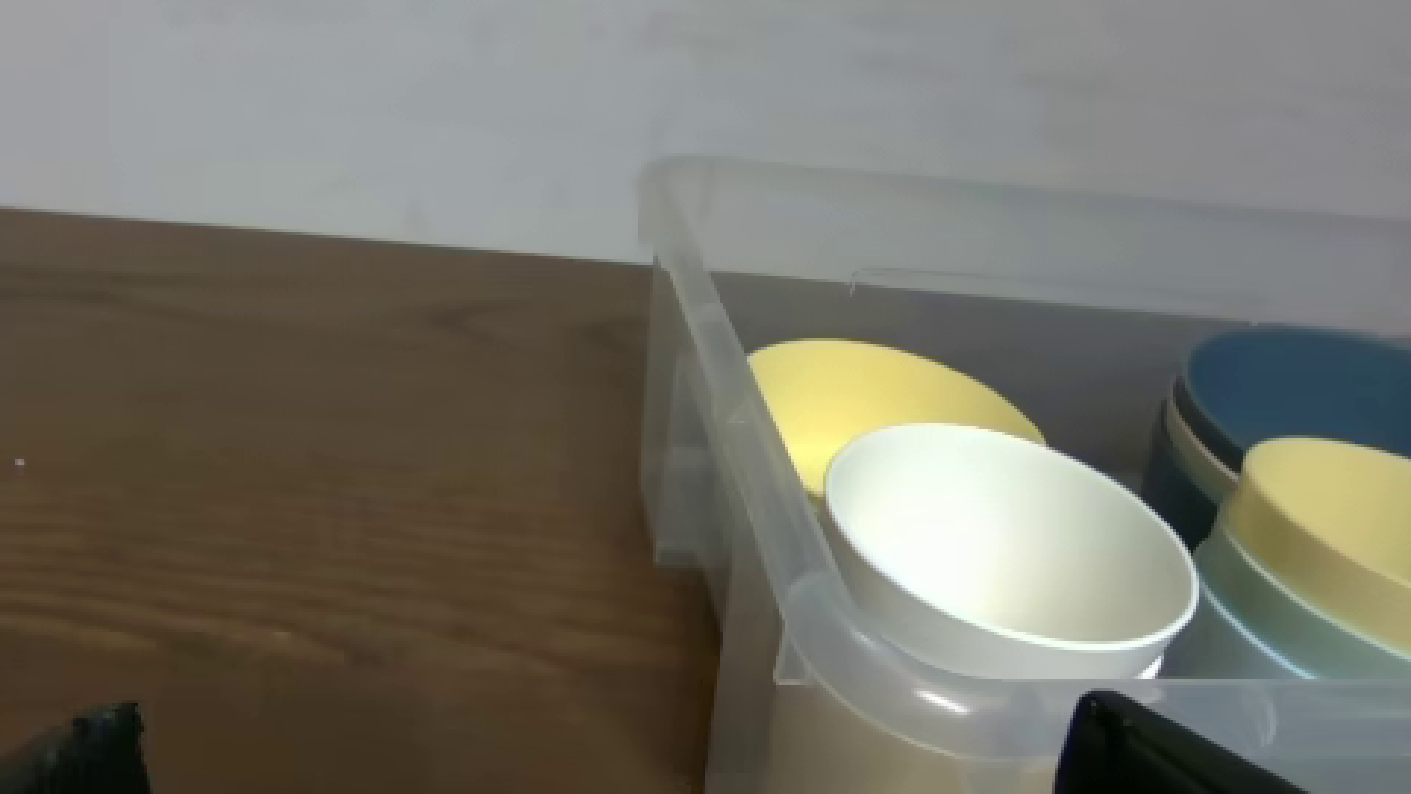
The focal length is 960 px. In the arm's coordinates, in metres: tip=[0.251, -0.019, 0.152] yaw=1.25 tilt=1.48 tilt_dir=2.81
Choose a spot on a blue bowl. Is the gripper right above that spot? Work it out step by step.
Blue bowl: at (1274, 380)
Spot straight below the gripper: below the picture
Offset right in the picture ~ 0.301 m
Offset up in the picture ~ 0.281 m
Picture right, in the arm's axes = (cos(yaw), sin(yaw)) = (cos(1.25), sin(1.25)) = (0.315, 0.949)
Picture up, in the arm's axes = (-sin(yaw), cos(yaw)) = (-0.949, 0.315)
Move = offset right * picture right + offset up * picture up = 0.301 * (0.315, 0.949) + 0.281 * (-0.949, 0.315) = (-0.172, 0.374) m
Goal = tip + move = (0.251, -0.019) + (-0.172, 0.374) = (0.079, 0.355) m
Distance to move = sqrt((-0.172)**2 + 0.374**2) = 0.412 m
Lined up (within 0.02 m)? 0.412 >= 0.02, so no
